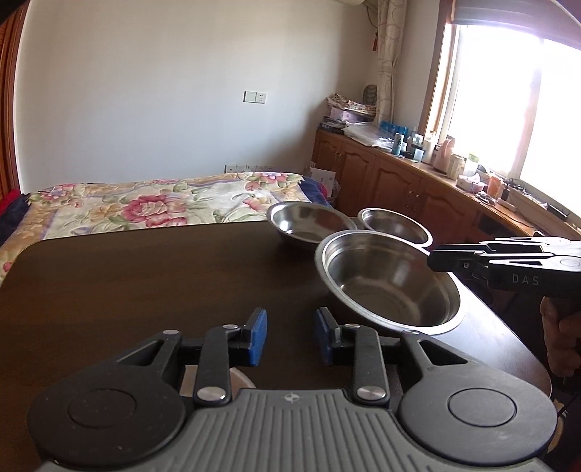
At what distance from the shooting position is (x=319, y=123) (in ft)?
7.182

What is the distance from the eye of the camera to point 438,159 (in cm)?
145.8

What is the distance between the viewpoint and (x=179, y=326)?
0.243m

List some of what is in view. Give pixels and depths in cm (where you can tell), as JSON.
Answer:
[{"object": "window", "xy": [515, 109]}, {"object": "tabletop", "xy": [145, 283], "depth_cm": 28.2}]

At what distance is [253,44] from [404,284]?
82.26 inches

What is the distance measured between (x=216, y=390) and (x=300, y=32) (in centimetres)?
240.1

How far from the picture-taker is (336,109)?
6.519 feet

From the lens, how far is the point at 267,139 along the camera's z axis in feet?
6.857

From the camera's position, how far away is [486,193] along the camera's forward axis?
47.49 inches

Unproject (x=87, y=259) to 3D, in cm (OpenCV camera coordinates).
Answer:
(-27.9, 0.8, 29.1)

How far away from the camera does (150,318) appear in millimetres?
243

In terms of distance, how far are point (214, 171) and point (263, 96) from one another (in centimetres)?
72.6

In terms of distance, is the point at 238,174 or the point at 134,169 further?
the point at 134,169

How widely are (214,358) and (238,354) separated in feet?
0.071

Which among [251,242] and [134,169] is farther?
[134,169]

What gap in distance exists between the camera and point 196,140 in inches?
72.68

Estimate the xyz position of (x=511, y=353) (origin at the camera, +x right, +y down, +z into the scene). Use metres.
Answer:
(0.308, 0.142, 0.269)

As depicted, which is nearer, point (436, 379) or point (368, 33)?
point (436, 379)
